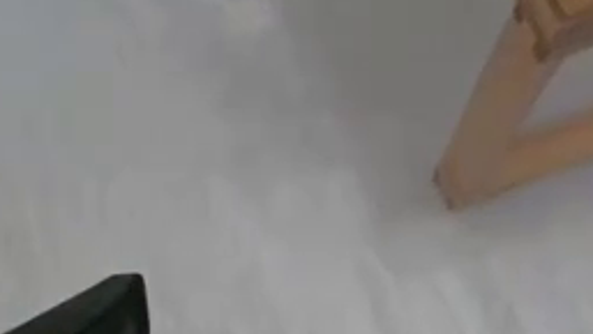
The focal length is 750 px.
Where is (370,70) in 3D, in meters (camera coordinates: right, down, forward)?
(0.037, -0.048, 0.375)

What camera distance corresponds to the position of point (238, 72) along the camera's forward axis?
0.375 m

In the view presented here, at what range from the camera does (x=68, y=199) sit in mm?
353

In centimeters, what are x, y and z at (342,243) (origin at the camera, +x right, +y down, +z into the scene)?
(2.1, 3.5, 34.4)

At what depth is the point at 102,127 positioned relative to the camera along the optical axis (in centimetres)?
36.6

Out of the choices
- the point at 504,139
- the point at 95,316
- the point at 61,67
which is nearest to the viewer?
the point at 95,316

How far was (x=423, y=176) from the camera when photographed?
0.354 metres

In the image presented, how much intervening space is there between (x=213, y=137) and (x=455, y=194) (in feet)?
0.384

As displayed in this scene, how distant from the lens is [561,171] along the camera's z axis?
35.4cm

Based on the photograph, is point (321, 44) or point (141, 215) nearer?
point (141, 215)

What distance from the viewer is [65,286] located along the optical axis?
0.338 m

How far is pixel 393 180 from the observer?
354 mm

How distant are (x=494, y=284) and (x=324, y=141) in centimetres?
10.3

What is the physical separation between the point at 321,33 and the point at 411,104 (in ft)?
0.193

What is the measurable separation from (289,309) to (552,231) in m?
0.126

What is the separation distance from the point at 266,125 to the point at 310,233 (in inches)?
2.28

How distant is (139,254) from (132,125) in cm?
6.4

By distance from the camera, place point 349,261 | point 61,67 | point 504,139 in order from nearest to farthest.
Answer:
point 504,139 < point 349,261 < point 61,67

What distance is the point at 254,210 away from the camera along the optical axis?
350 mm

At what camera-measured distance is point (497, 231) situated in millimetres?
344

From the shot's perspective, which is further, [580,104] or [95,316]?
[580,104]

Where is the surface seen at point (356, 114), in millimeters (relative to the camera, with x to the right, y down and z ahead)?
(29, -26, 366)

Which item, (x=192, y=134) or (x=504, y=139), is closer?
(x=504, y=139)
